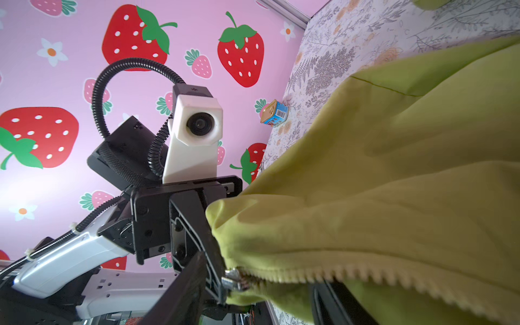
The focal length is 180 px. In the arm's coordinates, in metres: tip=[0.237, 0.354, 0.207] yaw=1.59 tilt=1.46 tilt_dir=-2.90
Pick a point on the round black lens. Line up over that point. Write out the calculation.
Round black lens: at (200, 123)
Spot straight below the gripper: (254, 262)
Error right in the image ≈ 0.004 m
Error up in the image ≈ 0.087 m
Image right, in the arm's axes = (cos(yaw), sin(yaw)) = (cos(1.59), sin(1.59)) = (-0.019, 1.000)
Image up, in the arm's axes = (-sin(yaw), cos(yaw)) = (-1.000, -0.019)
Move = error right * image right + error up * image up = 0.004 * (-0.019, 1.000) + 0.087 * (-1.000, -0.019) = (-0.087, 0.002) m
Goal = tip + move = (0.237, 0.354) + (-0.087, 0.002) = (0.150, 0.356) m
Distance to move = sqrt((-0.087)^2 + 0.002^2) = 0.087 m
Lined up to begin with (within 0.02 m)? 0.087 >= 0.02, so no
